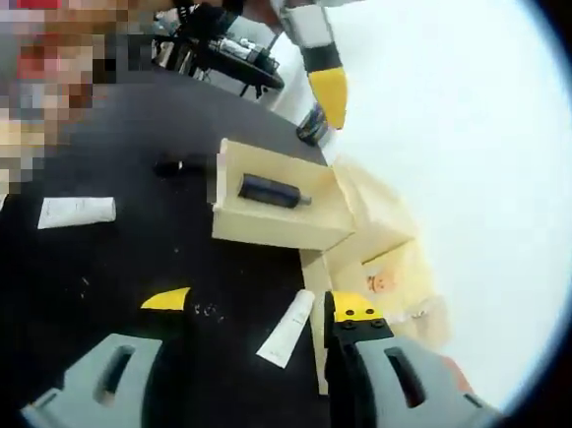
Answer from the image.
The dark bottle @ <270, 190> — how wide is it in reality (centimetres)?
3cm.
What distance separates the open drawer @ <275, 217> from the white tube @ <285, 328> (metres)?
0.15m.
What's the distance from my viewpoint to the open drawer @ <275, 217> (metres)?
0.22m.
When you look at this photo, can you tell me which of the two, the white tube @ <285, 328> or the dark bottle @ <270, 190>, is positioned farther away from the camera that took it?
The dark bottle.
